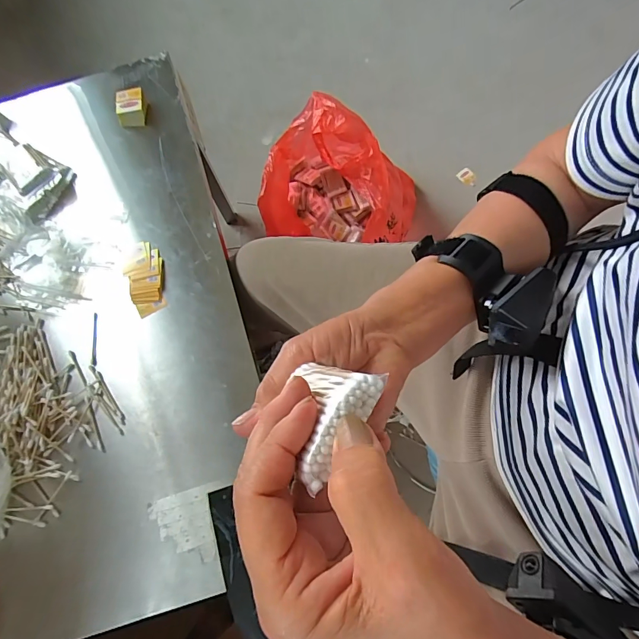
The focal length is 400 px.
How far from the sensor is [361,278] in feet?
1.51

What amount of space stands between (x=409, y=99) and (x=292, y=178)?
0.64 m

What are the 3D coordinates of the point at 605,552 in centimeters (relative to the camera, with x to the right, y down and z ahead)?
(18.7, 15.3, 26.3)

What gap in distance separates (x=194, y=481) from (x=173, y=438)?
56mm

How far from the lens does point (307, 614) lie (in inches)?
5.33

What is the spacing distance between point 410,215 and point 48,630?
3.245ft

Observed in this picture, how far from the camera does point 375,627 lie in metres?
0.13

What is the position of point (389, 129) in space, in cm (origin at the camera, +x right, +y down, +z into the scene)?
(25.1, -68.5, 144.7)

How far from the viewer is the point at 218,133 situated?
1.09m

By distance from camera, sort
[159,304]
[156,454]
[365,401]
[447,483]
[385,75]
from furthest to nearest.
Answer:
[385,75] > [159,304] > [156,454] > [447,483] > [365,401]

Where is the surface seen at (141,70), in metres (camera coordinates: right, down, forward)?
(-0.286, -0.400, 0.634)

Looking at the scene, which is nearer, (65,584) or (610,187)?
(610,187)

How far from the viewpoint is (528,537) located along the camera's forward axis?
331 millimetres

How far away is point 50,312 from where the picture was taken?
523 millimetres

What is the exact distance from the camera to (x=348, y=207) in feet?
3.39

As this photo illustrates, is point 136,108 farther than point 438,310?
Yes

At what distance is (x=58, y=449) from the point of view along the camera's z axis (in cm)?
46.7

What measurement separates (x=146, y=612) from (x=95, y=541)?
0.317ft

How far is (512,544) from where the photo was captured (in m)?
0.34

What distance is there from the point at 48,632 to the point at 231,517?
0.23 metres

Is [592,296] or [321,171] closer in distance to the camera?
[592,296]

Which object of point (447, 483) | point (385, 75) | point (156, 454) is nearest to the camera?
point (447, 483)

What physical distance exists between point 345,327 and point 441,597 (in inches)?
5.98
